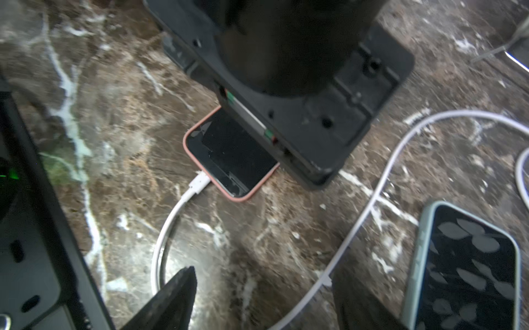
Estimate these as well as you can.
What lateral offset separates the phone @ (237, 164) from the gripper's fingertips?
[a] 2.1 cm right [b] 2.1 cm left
b
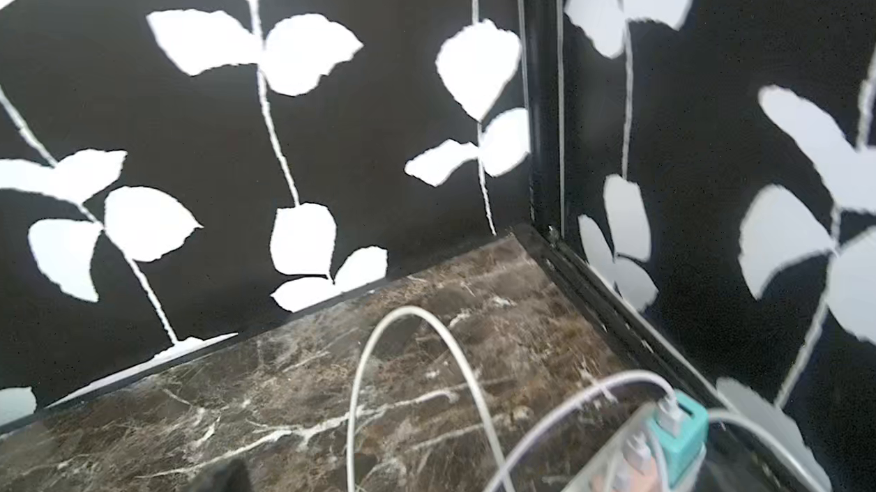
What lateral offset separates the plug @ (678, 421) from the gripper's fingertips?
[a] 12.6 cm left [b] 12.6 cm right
b
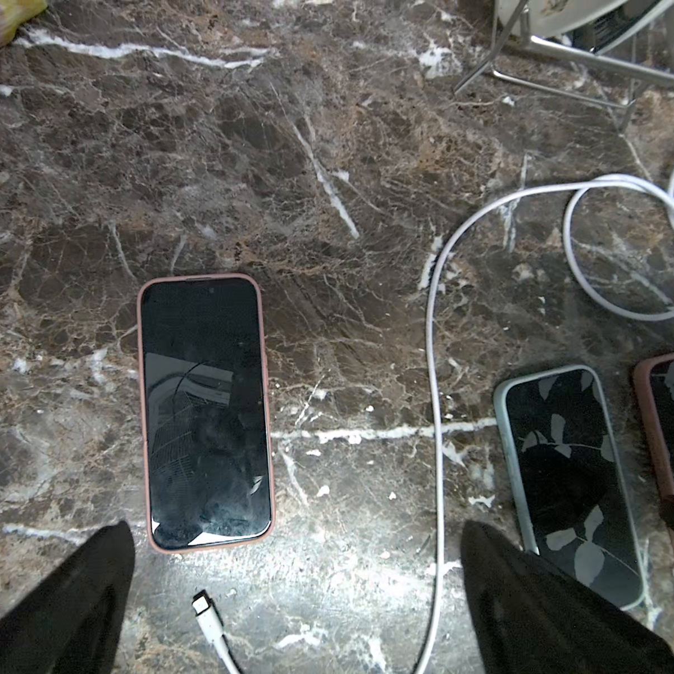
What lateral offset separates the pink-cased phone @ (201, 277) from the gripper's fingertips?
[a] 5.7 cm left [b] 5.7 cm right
a
